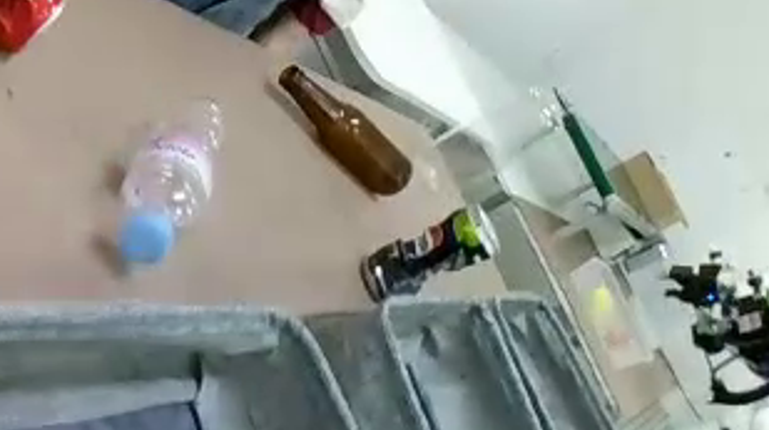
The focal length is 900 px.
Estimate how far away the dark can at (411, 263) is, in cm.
86.6
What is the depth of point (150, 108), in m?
0.678
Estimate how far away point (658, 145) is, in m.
3.715
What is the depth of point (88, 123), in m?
0.591
